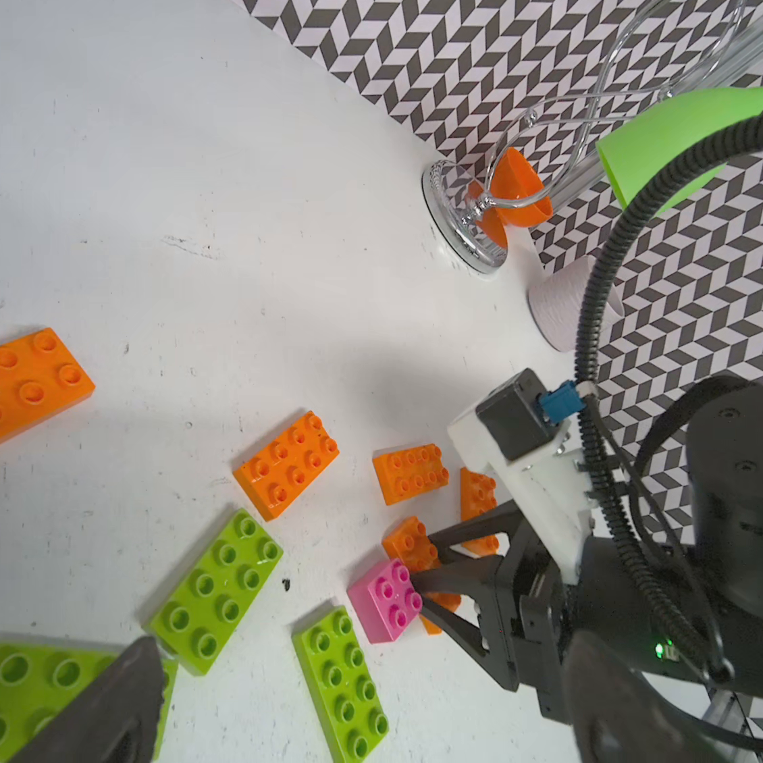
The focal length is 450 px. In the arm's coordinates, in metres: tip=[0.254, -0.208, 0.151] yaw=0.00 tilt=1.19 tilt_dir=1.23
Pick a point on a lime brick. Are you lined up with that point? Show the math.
Lime brick: pixel (46, 697)
Spot straight below the gripper: (119, 672)
Offset right in the picture ≈ -0.026 m
Offset up in the picture ≈ -0.009 m
Picture right, in the arm's axes = (cos(yaw), sin(yaw)) = (cos(0.00), sin(0.00)) = (1.000, 0.000)
Picture up, in the arm's axes = (-sin(yaw), cos(yaw)) = (0.000, 1.000)
Move = offset right × picture right + offset up × picture up = -0.026 × (1.000, 0.000) + (-0.009) × (0.000, 1.000) = (-0.026, -0.009) m
New position = tip + move = (0.254, -0.208) + (-0.026, -0.009) = (0.228, -0.217) m
Distance to move = √((-0.026)² + (-0.009)²) = 0.028 m
Lined up (within 0.02 m)? 0.028 ≥ 0.02, so no
